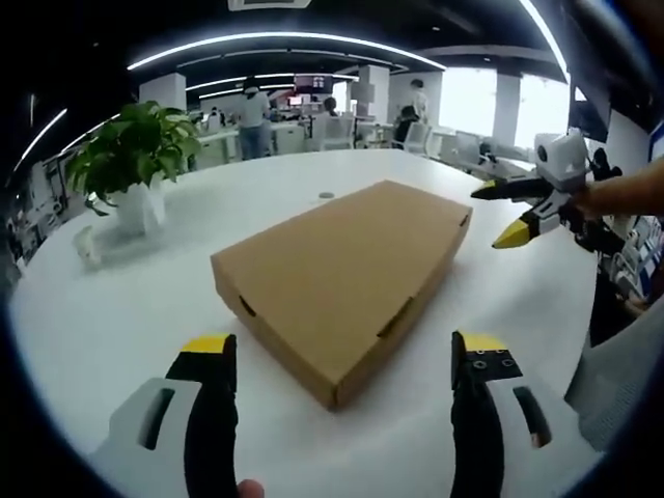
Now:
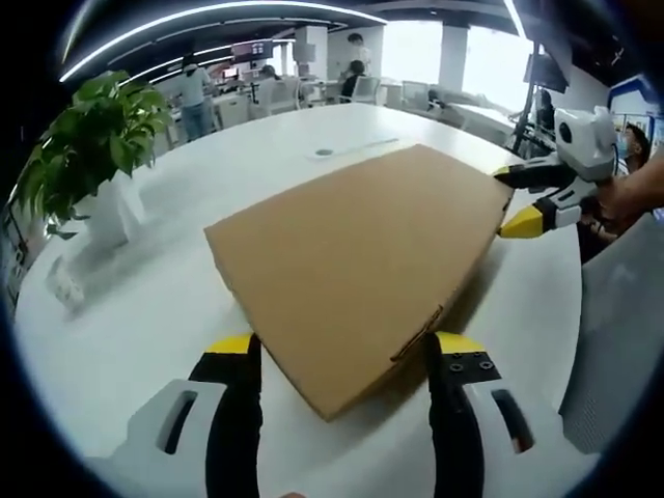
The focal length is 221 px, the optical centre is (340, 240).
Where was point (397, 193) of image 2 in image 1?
[297, 240]
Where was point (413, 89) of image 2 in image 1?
[466, 141]
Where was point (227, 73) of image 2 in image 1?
[292, 100]
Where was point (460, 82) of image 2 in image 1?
[513, 135]
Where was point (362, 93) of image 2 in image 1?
[414, 140]
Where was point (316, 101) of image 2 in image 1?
[373, 142]
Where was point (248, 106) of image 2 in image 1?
[304, 137]
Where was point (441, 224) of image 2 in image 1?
[308, 275]
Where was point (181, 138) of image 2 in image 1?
[237, 154]
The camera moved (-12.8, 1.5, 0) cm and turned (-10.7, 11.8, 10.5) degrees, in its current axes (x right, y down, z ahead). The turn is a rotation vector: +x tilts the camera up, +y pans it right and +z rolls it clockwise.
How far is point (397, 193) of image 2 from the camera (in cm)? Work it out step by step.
Same point in image 1: (297, 240)
Lens distortion: small
Corrected for the turn = (297, 240) rotated by (10.7, -11.8, -10.5) degrees = (243, 210)
Shift in x = 243 - 397 = -154 px
Pixels from centre = 243 - 340 = -97 px
Depth = (focal length * move right - pixels from centre * move ahead) / shift = (221 * (-12.8) - (-97) * 0) / (-154) = (-2828.8 - 0) / (-154) = -2828.8 / (-154) = 18.4 cm
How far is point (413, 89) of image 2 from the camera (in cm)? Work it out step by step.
Same point in image 1: (466, 141)
Lens distortion: too large to triangulate
Depth: about 297.3 cm
